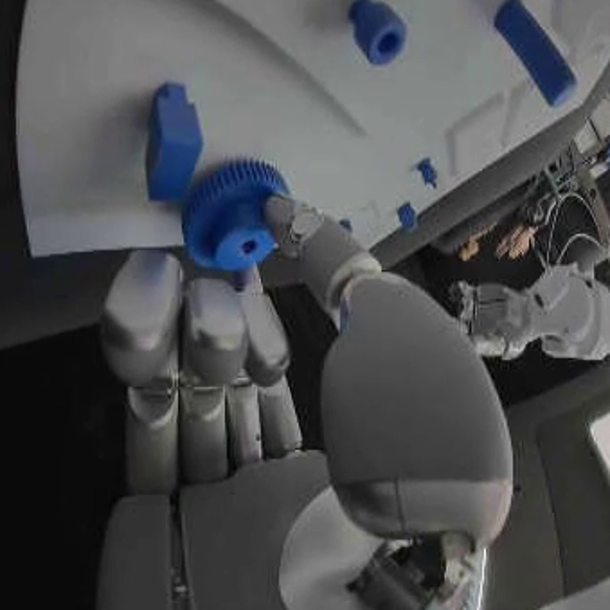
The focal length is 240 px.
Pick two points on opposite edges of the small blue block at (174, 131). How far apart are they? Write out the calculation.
Real size ~ 3.2 cm
Endpoints: (170, 203), (178, 85)
Apparent size = sqrt((178 - 170)**2 + (203 - 85)**2) = 118 px
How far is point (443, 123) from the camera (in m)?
0.14
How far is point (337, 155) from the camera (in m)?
0.13
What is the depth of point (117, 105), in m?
0.05
